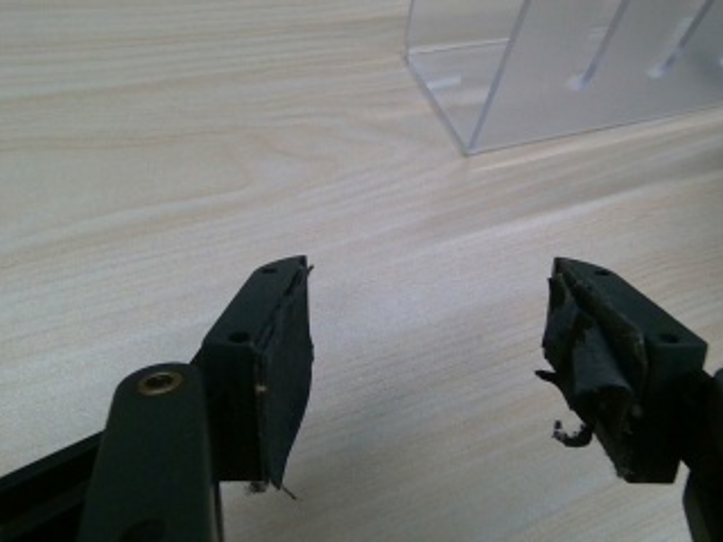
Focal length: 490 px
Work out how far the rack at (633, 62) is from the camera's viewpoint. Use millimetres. 173 mm
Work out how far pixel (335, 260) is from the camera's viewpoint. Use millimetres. 160 mm
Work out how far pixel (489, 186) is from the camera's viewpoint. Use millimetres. 184 mm
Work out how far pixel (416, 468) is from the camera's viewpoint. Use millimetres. 129 mm
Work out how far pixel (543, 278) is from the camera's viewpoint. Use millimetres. 164 mm
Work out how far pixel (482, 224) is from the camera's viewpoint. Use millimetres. 174 mm
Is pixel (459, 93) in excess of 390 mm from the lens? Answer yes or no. No
